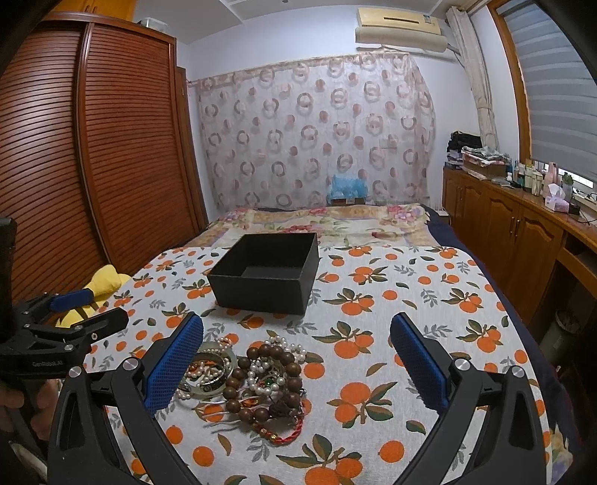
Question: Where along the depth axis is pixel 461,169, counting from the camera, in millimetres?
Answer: Looks like 1542 millimetres.

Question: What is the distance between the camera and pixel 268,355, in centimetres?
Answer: Close to 20.5 centimetres.

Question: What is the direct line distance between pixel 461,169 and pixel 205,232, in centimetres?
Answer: About 209.6 centimetres.

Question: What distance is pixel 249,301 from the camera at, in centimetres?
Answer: I'd estimate 28.9 centimetres.

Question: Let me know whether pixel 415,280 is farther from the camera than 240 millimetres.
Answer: Yes

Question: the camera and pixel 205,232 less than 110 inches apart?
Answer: Yes

